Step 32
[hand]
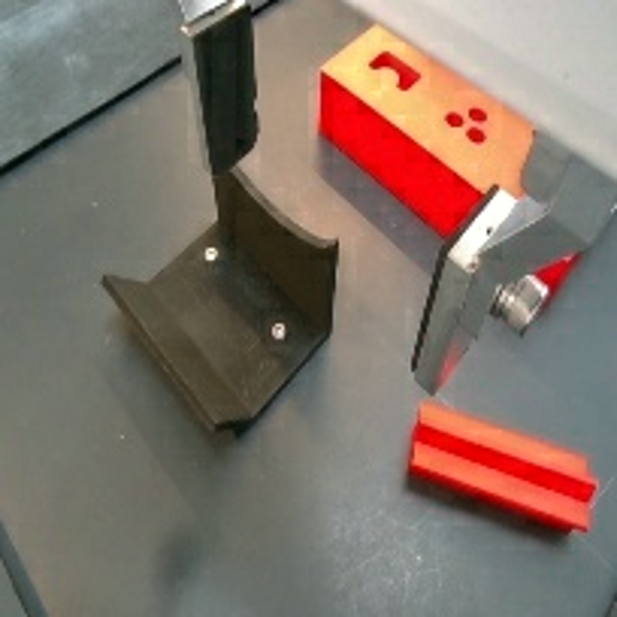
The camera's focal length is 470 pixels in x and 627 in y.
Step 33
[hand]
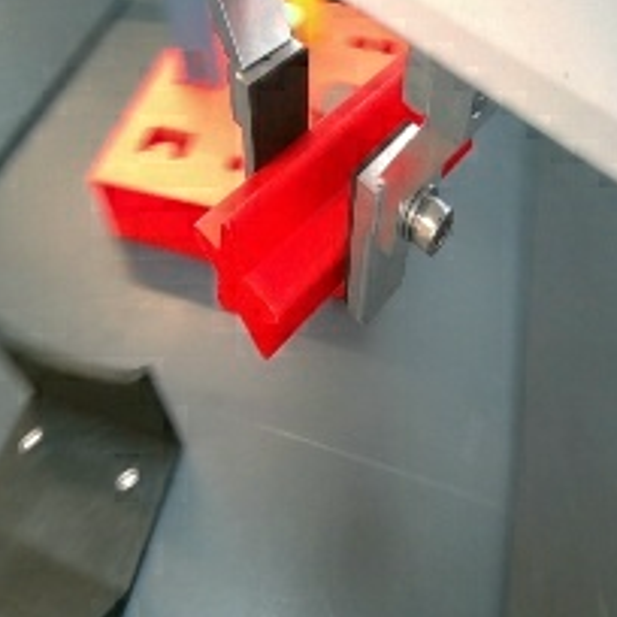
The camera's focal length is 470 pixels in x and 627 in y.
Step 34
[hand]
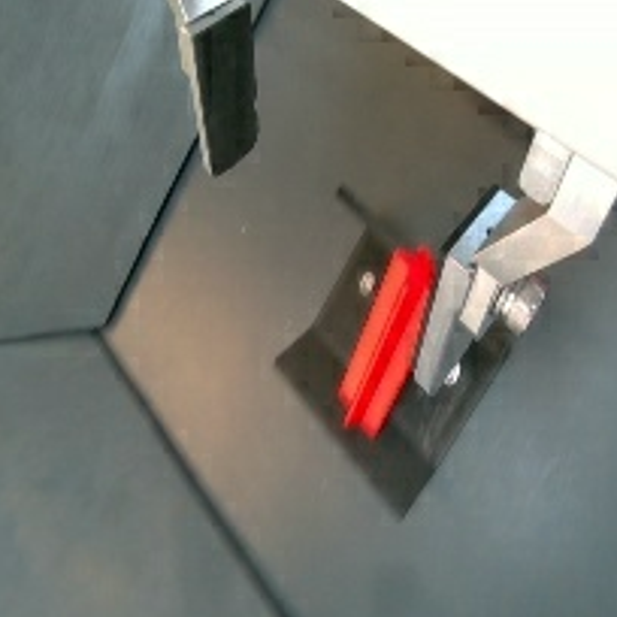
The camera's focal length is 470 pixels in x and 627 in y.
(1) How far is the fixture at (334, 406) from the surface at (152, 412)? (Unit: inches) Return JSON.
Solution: {"result_in": 7}
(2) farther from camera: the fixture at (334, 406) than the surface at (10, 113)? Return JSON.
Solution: {"result": false}
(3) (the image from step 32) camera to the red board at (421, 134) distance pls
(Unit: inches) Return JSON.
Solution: {"result_in": 15}
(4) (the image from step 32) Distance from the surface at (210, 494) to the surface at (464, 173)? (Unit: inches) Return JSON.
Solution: {"result_in": 10}
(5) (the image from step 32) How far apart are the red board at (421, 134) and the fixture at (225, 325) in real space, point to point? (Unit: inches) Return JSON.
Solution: {"result_in": 7}
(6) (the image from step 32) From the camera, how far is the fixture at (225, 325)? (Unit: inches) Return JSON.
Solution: {"result_in": 13}
